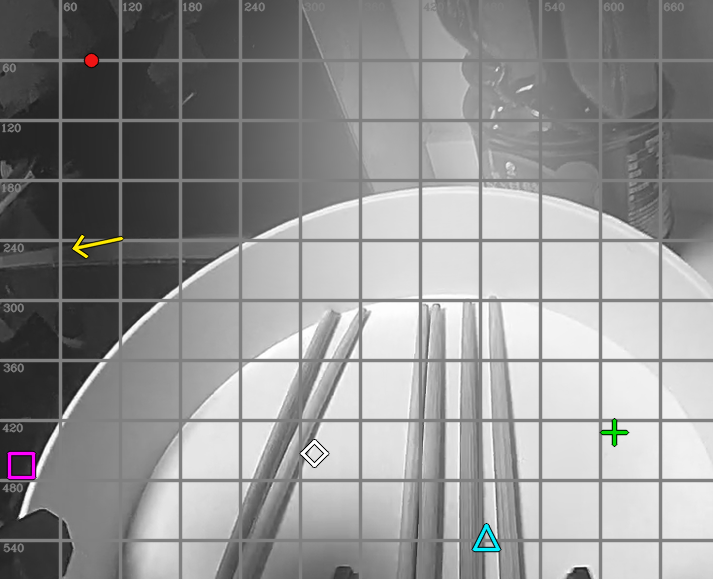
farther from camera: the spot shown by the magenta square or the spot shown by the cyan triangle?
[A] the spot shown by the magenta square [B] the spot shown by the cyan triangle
A
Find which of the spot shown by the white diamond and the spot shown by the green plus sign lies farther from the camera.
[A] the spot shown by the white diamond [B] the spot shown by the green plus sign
A
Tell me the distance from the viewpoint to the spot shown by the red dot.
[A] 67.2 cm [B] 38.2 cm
B
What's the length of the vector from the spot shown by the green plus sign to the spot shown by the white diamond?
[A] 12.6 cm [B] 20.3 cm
A
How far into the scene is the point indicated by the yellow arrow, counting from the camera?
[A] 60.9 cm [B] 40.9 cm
A
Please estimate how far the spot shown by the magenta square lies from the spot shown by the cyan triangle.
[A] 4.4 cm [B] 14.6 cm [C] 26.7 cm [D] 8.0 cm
C
